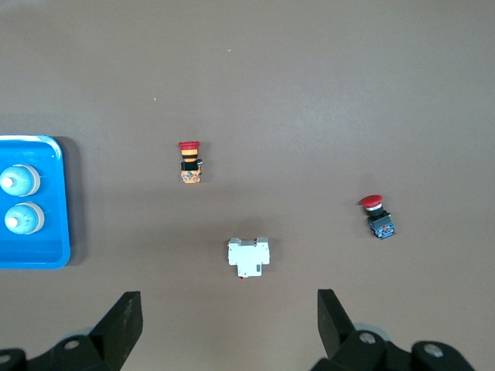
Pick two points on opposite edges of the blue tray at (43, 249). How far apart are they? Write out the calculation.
Actual span: about 26.2 cm
Edges: (35, 135), (35, 268)
Span in the image = 268 - 135 = 133 px
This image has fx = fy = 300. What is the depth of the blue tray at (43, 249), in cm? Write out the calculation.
Distance from the camera = focal length * actual span / span in the image = 300 * 26.2 / 133 = 59.1 cm
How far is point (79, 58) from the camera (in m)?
0.563
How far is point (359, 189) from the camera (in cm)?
57.2
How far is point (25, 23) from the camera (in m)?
0.559
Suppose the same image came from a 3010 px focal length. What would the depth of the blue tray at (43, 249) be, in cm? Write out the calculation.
Distance from the camera = focal length * actual span / span in the image = 3010 * 26.2 / 133 = 592.9 cm
